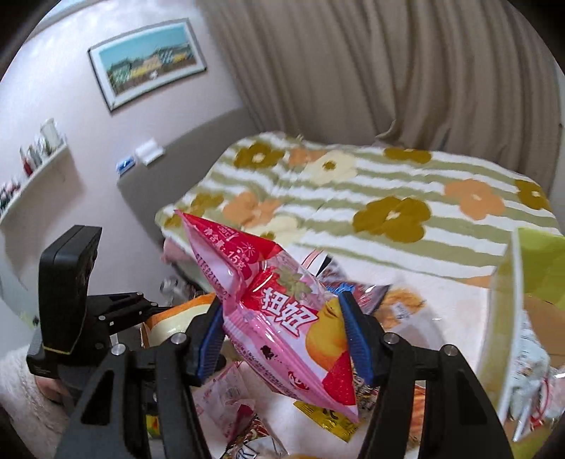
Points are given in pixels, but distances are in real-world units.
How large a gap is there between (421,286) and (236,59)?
69.74 inches

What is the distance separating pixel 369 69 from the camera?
841 millimetres

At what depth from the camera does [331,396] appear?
7.4 cm

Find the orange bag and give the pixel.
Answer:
[180, 314]

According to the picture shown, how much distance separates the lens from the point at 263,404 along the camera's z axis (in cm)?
22.9

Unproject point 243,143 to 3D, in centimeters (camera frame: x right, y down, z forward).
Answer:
(-25.0, -62.3, 128.6)

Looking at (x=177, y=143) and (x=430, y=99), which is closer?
(x=430, y=99)

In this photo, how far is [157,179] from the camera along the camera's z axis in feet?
3.287

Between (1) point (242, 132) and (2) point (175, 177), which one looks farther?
(1) point (242, 132)

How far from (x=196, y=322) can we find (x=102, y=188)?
3.872 ft

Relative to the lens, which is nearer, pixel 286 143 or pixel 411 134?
pixel 411 134

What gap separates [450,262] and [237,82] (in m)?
1.685

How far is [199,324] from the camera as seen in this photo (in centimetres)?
8.6

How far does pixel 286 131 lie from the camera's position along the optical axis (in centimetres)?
145.9

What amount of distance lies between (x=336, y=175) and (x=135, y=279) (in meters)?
1.202

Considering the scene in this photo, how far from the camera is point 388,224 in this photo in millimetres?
631

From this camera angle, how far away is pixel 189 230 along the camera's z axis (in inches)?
4.14

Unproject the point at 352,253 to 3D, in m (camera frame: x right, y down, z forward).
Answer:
(0.199, 0.035, 0.596)

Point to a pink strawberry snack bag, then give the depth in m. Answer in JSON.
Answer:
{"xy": [282, 317], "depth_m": 0.090}
